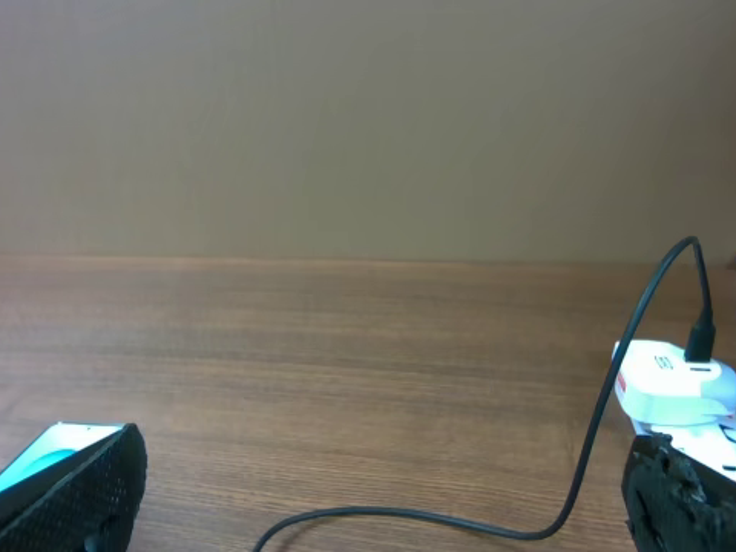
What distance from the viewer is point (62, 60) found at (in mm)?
615

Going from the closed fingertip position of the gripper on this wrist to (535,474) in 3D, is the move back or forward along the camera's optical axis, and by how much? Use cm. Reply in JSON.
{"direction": "forward", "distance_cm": 22.7}

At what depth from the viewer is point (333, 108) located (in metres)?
0.58

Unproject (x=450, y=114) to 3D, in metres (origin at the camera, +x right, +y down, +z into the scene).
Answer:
(0.094, -0.184, 0.560)

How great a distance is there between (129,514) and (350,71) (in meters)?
0.54

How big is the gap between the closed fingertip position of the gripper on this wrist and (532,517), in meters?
0.24

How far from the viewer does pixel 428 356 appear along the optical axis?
17.68 inches

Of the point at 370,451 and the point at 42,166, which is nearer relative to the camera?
the point at 370,451

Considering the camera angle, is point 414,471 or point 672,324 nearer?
point 414,471

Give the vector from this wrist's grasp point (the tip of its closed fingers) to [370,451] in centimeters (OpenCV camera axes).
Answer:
(-0.1, 8.9, 25.5)

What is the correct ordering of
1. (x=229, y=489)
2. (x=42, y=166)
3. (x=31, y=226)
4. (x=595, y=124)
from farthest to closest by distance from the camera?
(x=31, y=226) → (x=42, y=166) → (x=595, y=124) → (x=229, y=489)

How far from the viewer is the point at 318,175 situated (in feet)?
2.04

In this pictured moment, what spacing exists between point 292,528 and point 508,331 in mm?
273

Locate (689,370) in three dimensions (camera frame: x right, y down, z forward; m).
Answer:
(0.210, 0.062, 0.315)

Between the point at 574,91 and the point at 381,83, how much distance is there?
21.1 cm

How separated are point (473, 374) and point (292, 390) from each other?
0.502 feet

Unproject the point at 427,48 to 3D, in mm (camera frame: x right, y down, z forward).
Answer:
(64, -247, 534)

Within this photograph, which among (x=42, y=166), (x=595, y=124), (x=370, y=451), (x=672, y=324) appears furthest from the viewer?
(x=42, y=166)

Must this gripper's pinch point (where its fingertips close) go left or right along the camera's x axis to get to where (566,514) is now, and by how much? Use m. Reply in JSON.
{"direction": "right", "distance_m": 0.116}

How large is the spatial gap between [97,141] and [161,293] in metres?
0.23

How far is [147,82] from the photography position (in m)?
0.61

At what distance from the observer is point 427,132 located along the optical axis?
574 millimetres

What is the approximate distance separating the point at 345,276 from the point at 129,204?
0.32 metres

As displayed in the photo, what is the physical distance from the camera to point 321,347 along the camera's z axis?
18.77 inches

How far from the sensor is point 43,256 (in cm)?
74.1

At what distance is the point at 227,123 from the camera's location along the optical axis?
0.61 metres
